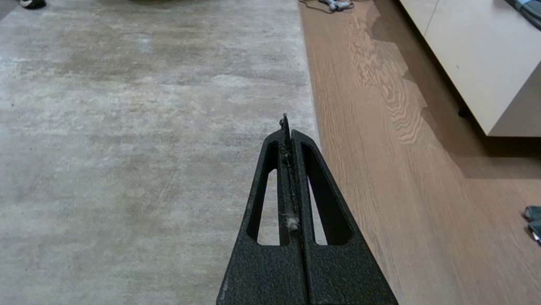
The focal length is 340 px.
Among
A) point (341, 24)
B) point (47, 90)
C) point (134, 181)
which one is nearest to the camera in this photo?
point (134, 181)

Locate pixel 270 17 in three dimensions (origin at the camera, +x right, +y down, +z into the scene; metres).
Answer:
(-0.002, -0.662, 1.669)

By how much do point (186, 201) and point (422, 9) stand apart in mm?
1232

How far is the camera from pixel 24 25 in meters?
1.529

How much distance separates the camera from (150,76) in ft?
4.269

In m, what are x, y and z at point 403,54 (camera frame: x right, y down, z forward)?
(0.585, -0.431, 1.507)

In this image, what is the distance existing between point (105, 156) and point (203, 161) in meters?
0.304

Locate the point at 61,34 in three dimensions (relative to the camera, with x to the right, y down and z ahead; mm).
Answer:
(-944, -533, 1486)

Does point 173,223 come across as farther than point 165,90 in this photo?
No

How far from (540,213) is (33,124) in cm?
154.2

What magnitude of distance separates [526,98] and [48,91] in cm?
152.0

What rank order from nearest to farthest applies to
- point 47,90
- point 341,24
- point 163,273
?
point 163,273 < point 47,90 < point 341,24

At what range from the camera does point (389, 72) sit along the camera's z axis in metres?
1.400

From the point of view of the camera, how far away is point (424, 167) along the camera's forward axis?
1047 millimetres

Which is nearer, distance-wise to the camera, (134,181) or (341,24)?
(134,181)

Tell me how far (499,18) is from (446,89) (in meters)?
0.409

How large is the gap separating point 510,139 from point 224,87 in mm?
1015

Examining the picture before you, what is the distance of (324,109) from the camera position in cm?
121.3

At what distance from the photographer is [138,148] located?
104.1cm

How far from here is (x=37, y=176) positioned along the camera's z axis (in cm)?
94.9

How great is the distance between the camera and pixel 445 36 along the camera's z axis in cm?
123.0

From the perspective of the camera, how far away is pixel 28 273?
0.763 metres

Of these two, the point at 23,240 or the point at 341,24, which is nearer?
the point at 23,240
